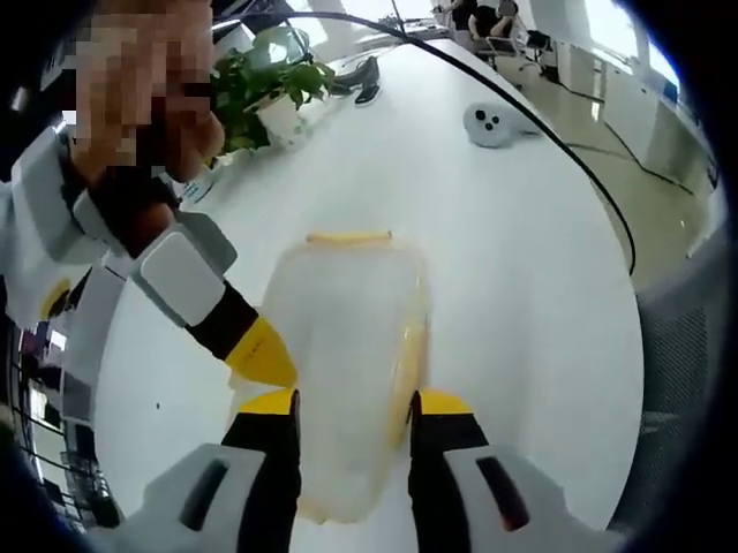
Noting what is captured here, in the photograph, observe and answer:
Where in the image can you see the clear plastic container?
(346,334)

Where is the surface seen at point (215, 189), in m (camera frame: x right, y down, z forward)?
(-0.372, -0.226, 0.502)

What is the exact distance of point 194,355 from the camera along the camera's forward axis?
0.851 ft

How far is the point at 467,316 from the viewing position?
0.180 m

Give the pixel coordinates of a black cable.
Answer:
(577,161)

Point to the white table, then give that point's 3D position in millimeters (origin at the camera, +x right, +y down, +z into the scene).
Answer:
(507, 288), at (121, 8, 177)

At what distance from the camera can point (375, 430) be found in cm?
16.0

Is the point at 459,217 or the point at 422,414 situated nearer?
the point at 422,414

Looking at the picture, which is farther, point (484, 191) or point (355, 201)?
point (355, 201)

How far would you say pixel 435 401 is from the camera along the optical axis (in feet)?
0.304

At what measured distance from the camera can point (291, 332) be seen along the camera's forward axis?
227 millimetres

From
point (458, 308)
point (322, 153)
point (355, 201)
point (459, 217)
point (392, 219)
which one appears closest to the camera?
point (458, 308)

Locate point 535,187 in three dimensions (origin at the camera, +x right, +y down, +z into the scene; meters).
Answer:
(0.197, -0.105, 0.212)

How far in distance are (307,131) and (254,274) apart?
0.367m

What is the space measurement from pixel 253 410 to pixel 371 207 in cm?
24.1

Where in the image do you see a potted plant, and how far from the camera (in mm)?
(272,91), 348 mm

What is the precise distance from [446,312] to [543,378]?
3.89 inches

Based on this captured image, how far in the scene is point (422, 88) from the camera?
0.422m

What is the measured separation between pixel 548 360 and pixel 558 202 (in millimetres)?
173

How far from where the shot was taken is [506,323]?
16.5 centimetres

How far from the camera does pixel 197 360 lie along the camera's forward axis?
25.3 centimetres
